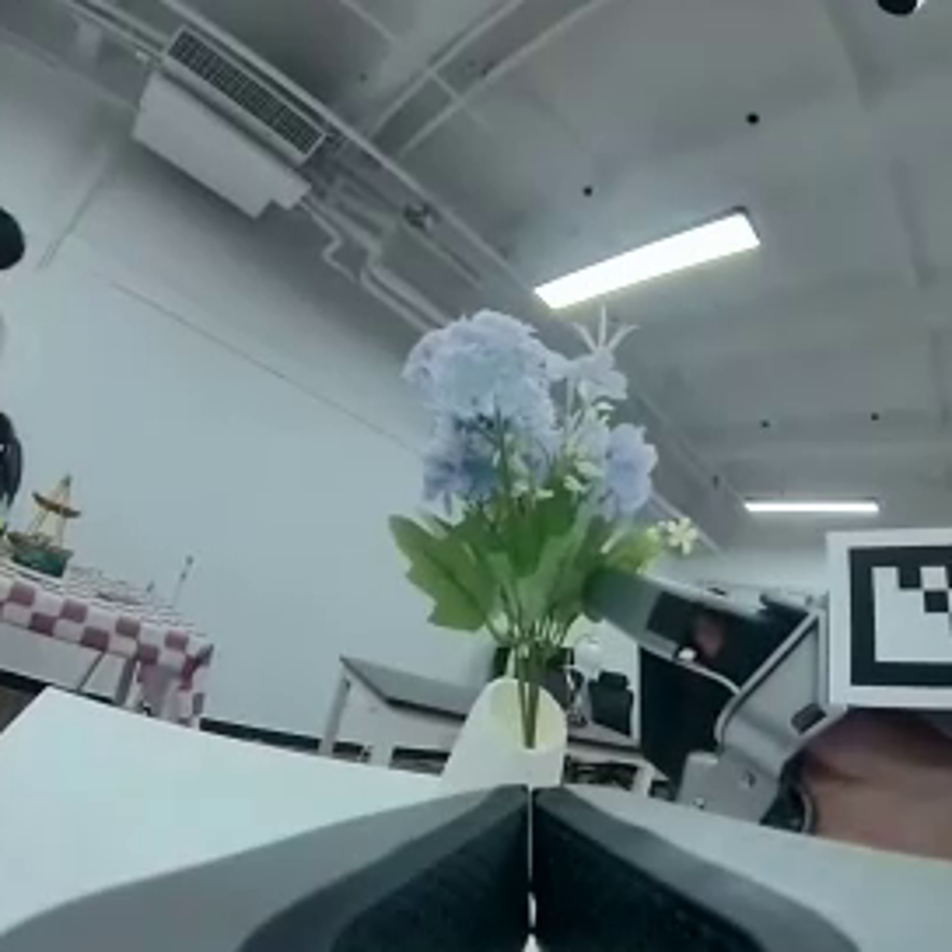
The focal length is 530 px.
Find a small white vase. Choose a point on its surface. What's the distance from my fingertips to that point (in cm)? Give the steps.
Where the fingertips would meet: at (567, 781), depth ≈ 11.0 cm
Small white vase: at (505, 733), depth ≈ 27.2 cm
Ahead = object depth - fingertip depth = 27.2 - 11.0 = 16.2 cm
Right of the fingertips ≈ -2.2 cm
Down from the fingertips ≈ 5.1 cm
Distance = sqrt(ahead^2 + right^2 + down^2) = sqrt(16.2^2 + (-2.2)^2 + 5.1^2) = 17.1 cm
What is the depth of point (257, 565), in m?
2.832
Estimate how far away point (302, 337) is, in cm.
288.7
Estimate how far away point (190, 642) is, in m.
1.278
